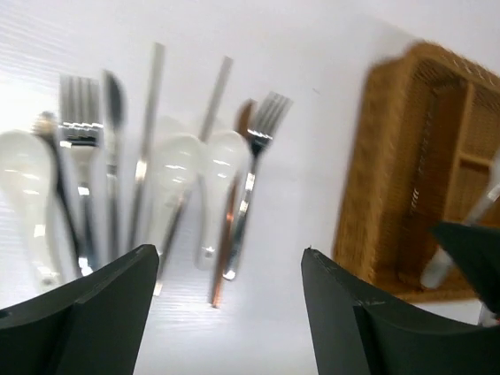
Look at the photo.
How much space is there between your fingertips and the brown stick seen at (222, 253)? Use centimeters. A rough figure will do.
Around 20 cm to the brown stick seen at (222, 253).
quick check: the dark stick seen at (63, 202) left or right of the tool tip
Hmm, left.
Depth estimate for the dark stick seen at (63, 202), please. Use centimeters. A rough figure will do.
About 28 cm from the camera.
